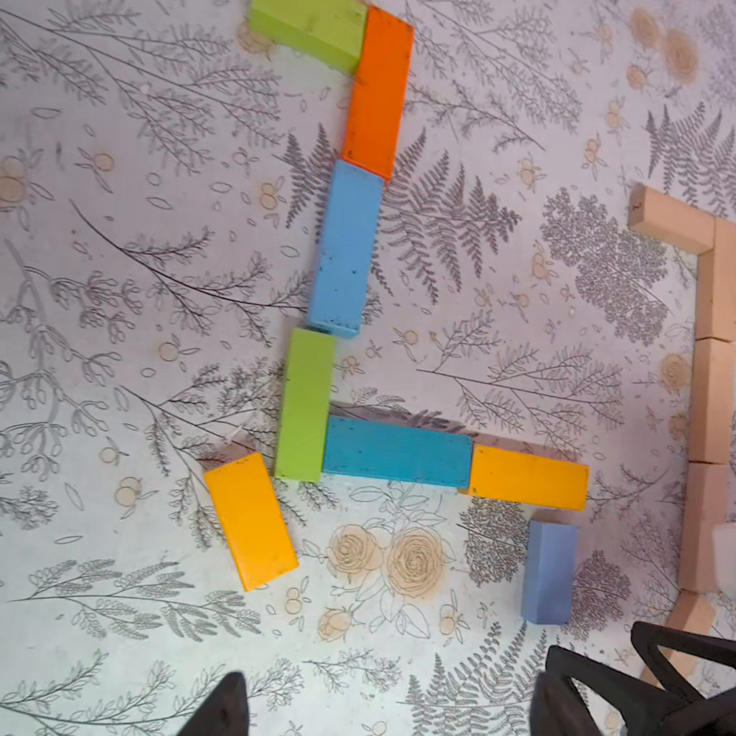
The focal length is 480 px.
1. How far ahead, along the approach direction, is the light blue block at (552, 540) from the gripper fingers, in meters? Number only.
0.181
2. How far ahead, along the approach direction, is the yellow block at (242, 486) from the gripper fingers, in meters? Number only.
0.136
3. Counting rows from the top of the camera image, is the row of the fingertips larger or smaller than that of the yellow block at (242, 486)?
larger
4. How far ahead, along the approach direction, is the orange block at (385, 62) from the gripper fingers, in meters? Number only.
0.267
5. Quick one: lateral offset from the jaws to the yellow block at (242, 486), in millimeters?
left by 75
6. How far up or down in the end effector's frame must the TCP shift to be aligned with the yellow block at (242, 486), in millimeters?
down by 48
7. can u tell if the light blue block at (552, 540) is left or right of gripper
right
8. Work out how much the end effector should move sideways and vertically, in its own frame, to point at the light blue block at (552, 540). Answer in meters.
right by 0.103 / down by 0.118
